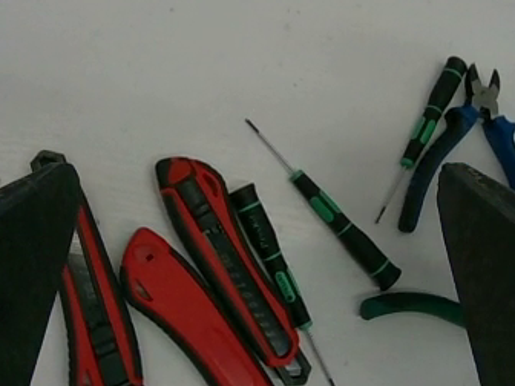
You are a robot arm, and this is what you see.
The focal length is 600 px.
Input: Looking at the image, is the blue pliers situated on the gripper's left or right? Answer in a sentence.
Output: From the hand's current position, the blue pliers is to the right.
Input: Give the horizontal offset in the image from the fingertips to the stubby green-handled screwdriver near (454,69). Answer in a sentence.
Output: Centering the tool tip on the stubby green-handled screwdriver near (454,69) calls for a sideways translation of 14.0cm to the right.
Input: How far forward until the jaws are level with the blue pliers? Answer in a sentence.
Output: The along-axis distance from the fingertips to the blue pliers works out to 20.5cm.
Input: What direction, left or right, puts the gripper in line with the short screwdriver near (253,216)? Answer in a sentence.
Output: The lateral correction needed for the short screwdriver near (253,216) is to the left.
Input: What's the z-distance of the stubby green-handled screwdriver near (454,69) from the camera? Answer in a sentence.
Output: In camera coordinates, the stubby green-handled screwdriver near (454,69) has a depth of 45.7cm.
